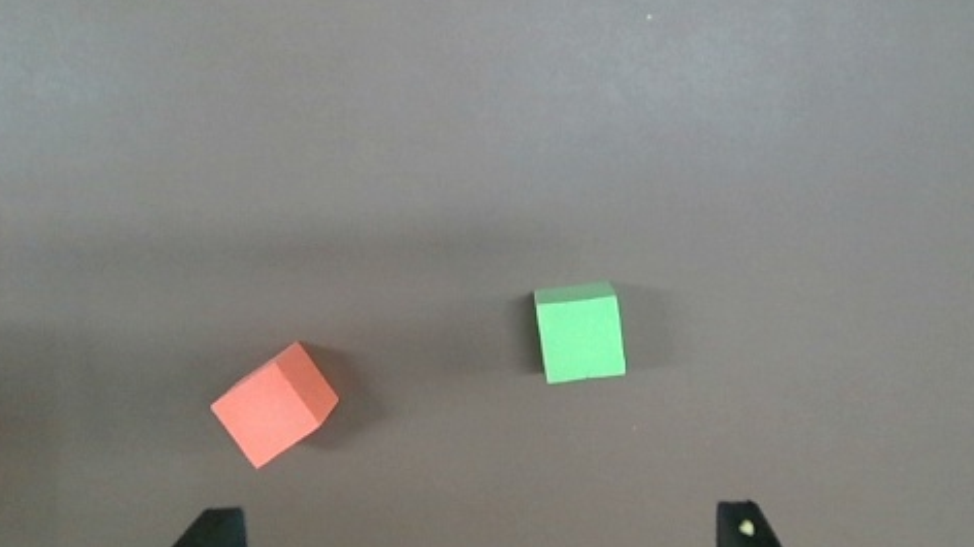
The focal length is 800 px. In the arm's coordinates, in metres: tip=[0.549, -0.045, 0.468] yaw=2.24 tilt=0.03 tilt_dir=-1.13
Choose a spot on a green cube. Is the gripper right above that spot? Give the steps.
Green cube: pixel (580, 333)
Going straight down, the gripper lands at: (533, 234)
Error right in the picture ~ 0.035 m
Error up in the picture ~ -0.066 m
Picture right, in the arm's axes = (cos(yaw), sin(yaw)) = (cos(2.24), sin(2.24)) = (-0.620, 0.784)
Picture up, in the arm's axes = (-sin(yaw), cos(yaw)) = (-0.784, -0.620)
Move = error right * picture right + error up * picture up = 0.035 * (-0.620, 0.784) + (-0.066) * (-0.784, -0.620) = (0.030, 0.068) m
New position = tip + move = (0.549, -0.045) + (0.030, 0.068) = (0.579, 0.023) m
Distance to move = sqrt(0.030**2 + 0.068**2) = 0.074 m
Lined up (within 0.02 m)? 0.074 >= 0.02, so no
